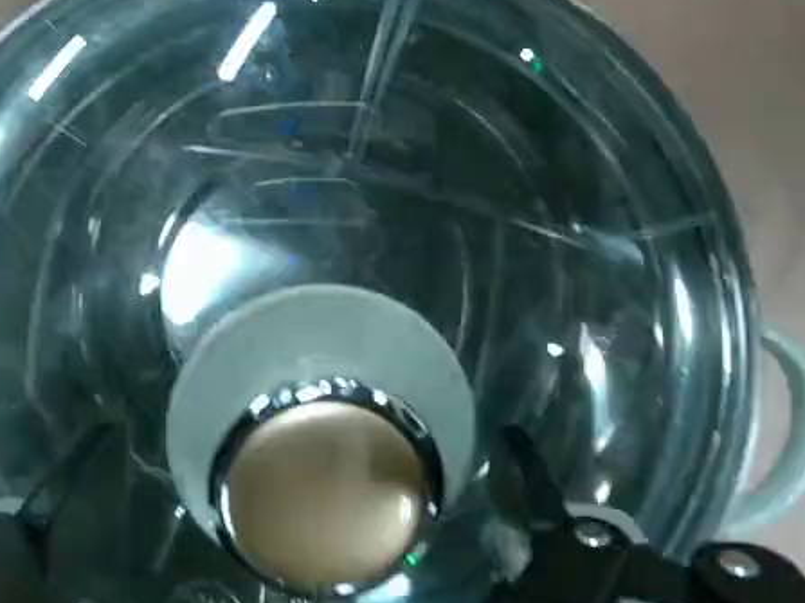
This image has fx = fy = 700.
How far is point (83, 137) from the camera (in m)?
0.19
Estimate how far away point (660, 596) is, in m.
0.09
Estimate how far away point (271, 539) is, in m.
0.12
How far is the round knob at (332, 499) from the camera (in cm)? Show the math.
Real size ≈ 3.7 cm
Edge pixels: (240, 445), (410, 546)
Size in pixels = √((410 − 240)² + (546 − 445)²) = 198 px
Depth = focal length × real size ÷ size in pixels = 700 × 3.7 ÷ 198 = 13.1 cm
